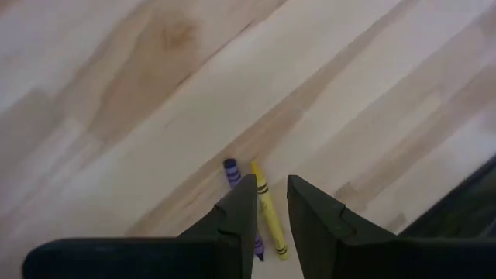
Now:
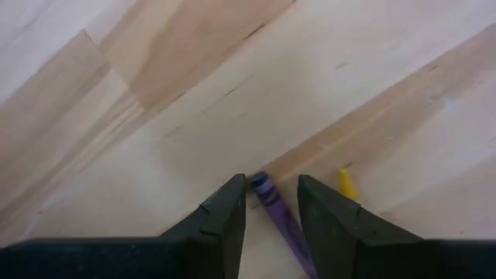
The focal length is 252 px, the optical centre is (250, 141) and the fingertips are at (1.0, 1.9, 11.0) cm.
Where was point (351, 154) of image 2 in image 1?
[256, 149]
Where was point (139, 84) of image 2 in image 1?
[96, 124]
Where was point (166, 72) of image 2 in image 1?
[117, 114]
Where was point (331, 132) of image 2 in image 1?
[242, 138]
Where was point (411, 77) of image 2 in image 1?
[286, 98]
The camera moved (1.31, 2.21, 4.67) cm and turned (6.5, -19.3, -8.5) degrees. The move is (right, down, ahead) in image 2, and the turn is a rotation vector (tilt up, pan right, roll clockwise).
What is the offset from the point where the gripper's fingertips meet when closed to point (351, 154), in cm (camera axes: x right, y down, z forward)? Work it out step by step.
In image 1: (256, 149)
Lens distortion: small
Corrected for the turn = (256, 149) rotated by (-6.5, 19.3, 8.5) degrees = (342, 187)
Shift in y = 187 − 154 = 33 px
Pixels from centre = 187 − 141 = 46 px
Depth = (focal length × move down − pixels from centre × move ahead) ÷ shift = (252 × 2.21 − 46 × 4.67) ÷ 33 = (556.92 − 214.82) ÷ 33 = 342.1 ÷ 33 = 10.4 cm
Right of the camera = (x − centre x) × depth ÷ focal length = (351 − 250) × 10.4 ÷ 252 = 4.2 cm
Down from the camera = (y − centre y) × depth ÷ focal length = (154 − 141) × 10.4 ÷ 252 = 0.5 cm
From the fingertips = (right, down, depth) − fingertips = (4.2, 0.5, 10.4) − (1.0, 1.9, 11.0) = (3.2, -1.4, -0.6) cm
Between the fingers? maybe
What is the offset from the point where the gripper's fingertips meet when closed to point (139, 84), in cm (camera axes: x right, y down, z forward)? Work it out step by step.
In image 1: (96, 124)
Lens distortion: small
Corrected for the turn = (96, 124) rotated by (-6.5, 19.3, 8.5) degrees = (198, 139)
Shift in x = 198 − 139 = 59 px
Pixels from centre = 198 − 250 = -52 px
Depth = (focal length × move right − pixels from centre × move ahead) ÷ shift = (252 × 1.31 − (-52) × 4.67) ÷ 59 = (330.12 − (-242.84)) ÷ 59 = 572.96 ÷ 59 = 9.7 cm
Right of the camera = (x − centre x) × depth ÷ focal length = (139 − 250) × 9.7 ÷ 252 = -4.3 cm
Down from the camera = (y − centre y) × depth ÷ focal length = (84 − 141) × 9.7 ÷ 252 = -2.2 cm
From the fingertips = (right, down, depth) − fingertips = (-4.3, -2.2, 9.7) − (1.0, 1.9, 11.0) = (-5.3, -4.1, -1.3) cm
Between the fingers? no
